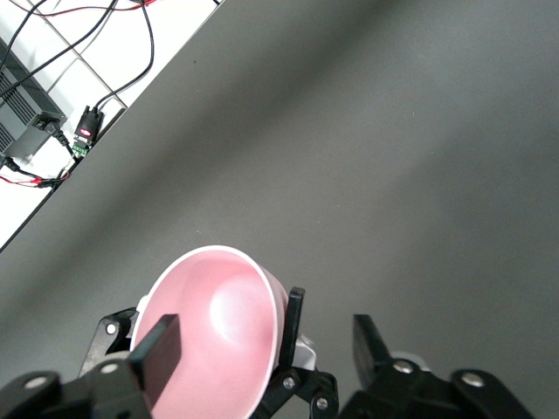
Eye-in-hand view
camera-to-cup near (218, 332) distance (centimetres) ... 22.4
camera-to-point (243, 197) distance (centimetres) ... 57.5
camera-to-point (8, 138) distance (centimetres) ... 57.4
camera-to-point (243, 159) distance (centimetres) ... 56.7
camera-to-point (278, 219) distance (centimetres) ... 57.0
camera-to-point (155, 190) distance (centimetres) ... 59.7
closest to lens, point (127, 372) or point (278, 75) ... point (127, 372)
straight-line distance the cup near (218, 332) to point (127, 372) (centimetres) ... 11.9
